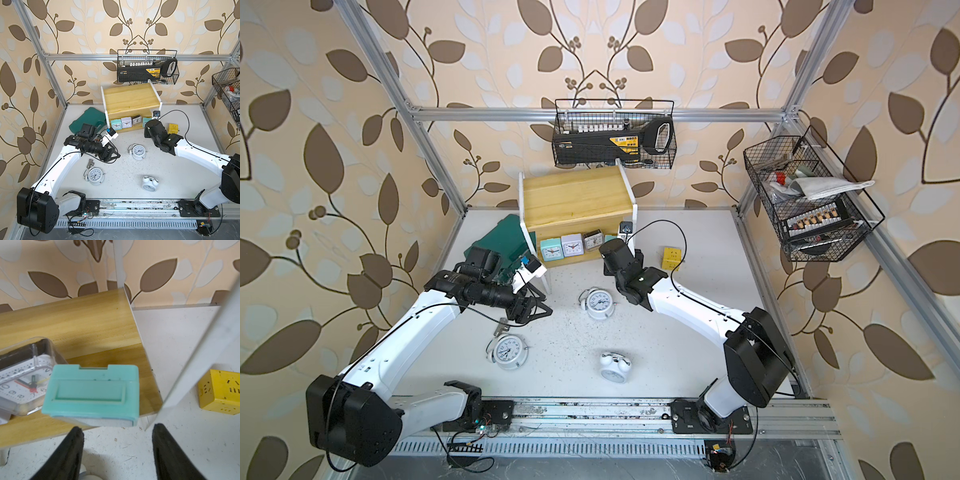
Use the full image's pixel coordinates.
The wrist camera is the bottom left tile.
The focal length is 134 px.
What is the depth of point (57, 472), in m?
0.06
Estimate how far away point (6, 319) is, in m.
0.23
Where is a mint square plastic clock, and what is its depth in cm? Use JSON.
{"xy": [90, 393], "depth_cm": 8.5}
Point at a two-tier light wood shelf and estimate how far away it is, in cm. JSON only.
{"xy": [55, 323], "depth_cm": 20.8}
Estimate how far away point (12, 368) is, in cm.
10.5
